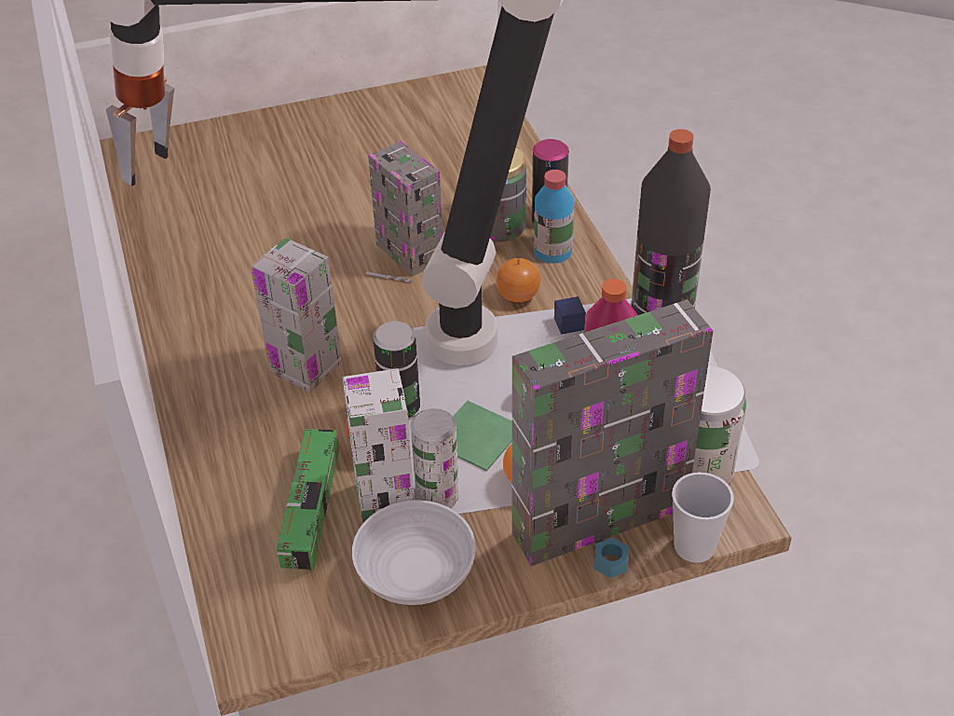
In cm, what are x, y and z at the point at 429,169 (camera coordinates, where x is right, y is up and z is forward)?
(-6.7, 26.4, 182.1)

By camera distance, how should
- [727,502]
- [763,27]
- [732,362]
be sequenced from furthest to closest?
[763,27] > [732,362] > [727,502]

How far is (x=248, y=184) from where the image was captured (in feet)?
6.813

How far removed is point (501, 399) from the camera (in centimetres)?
172.6

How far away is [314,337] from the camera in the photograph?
169.7cm

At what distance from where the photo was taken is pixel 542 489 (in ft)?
4.725

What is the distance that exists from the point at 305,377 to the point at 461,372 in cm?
21.0

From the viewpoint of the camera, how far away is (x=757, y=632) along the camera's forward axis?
7.487 ft

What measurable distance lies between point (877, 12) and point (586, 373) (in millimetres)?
2845

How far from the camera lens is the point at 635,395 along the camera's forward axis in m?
1.399

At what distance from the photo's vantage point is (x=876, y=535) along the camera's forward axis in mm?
2429

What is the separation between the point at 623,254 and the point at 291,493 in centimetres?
161.3

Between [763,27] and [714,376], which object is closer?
[714,376]

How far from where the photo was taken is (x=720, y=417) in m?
1.506

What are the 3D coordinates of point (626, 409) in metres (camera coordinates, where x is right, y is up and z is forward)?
(0.162, -0.056, 1.408)

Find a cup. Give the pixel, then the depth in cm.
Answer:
[701,502], 153.3 cm

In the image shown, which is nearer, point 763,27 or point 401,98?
point 401,98

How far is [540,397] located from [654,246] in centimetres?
43.3

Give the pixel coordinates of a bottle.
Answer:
(553, 219)
